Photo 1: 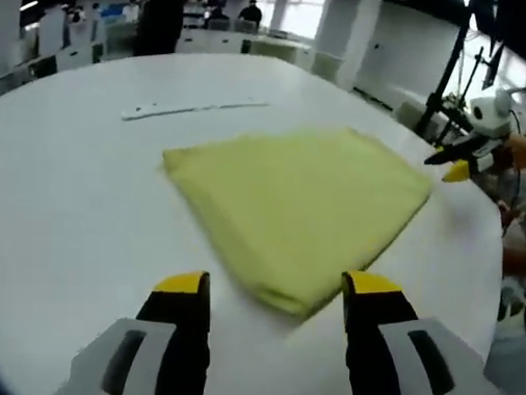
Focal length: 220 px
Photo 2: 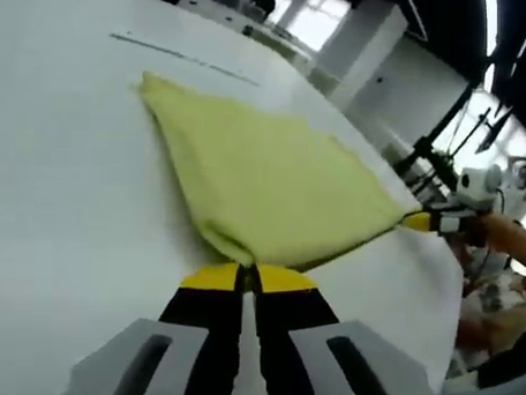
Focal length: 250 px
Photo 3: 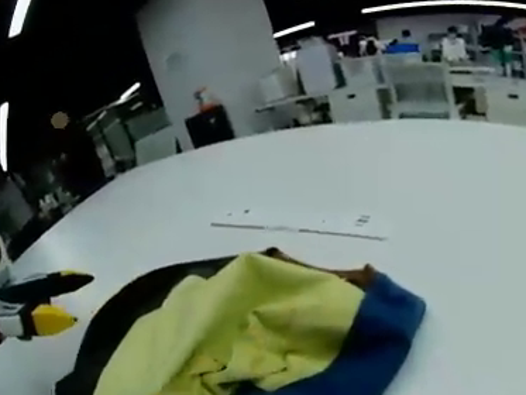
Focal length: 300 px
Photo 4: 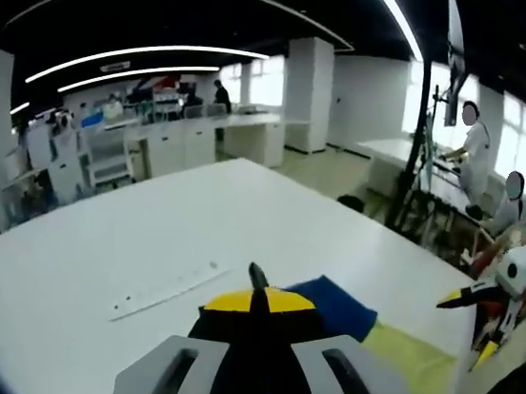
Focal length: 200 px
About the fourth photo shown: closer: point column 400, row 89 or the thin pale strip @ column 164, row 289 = the thin pale strip @ column 164, row 289
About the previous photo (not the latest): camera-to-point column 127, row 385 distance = 6.4 in
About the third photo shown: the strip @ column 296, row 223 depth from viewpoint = 16.0 in
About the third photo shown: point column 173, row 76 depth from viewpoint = 116.4 in
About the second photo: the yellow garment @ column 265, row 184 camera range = 8.0 in
